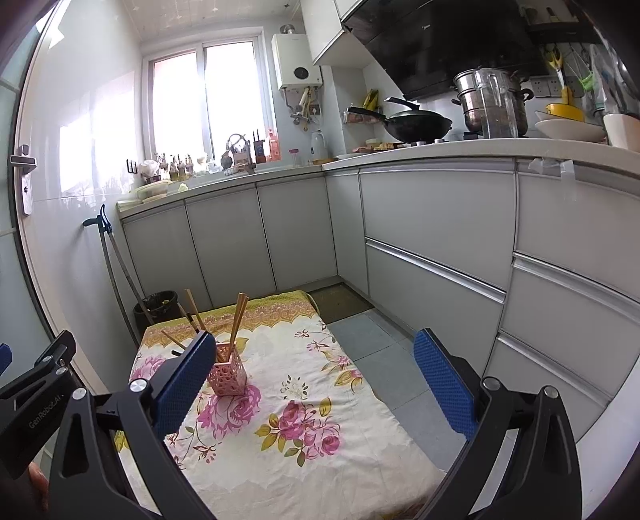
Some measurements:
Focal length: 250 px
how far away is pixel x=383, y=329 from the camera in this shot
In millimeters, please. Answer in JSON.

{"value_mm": 1121}

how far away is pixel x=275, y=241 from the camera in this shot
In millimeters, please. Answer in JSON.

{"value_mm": 1387}

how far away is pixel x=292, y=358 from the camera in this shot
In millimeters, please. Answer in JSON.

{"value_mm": 575}

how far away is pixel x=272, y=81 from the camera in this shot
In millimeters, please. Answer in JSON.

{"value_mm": 1549}

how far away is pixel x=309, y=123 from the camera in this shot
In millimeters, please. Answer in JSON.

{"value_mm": 1741}

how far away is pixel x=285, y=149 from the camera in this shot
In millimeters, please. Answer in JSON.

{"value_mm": 1758}

